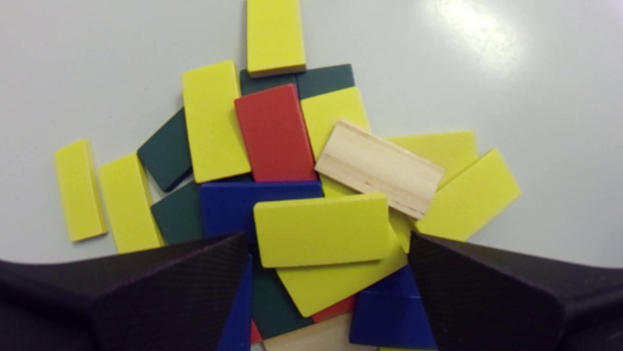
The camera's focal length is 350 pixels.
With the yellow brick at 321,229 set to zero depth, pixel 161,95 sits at 2.4 cm.
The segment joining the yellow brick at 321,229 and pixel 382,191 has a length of 2.3 cm.
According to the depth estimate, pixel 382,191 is 11.1 cm from the camera.
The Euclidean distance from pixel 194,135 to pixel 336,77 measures 5.6 cm.
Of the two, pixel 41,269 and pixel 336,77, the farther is pixel 336,77.
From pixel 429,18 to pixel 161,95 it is 11.6 cm.
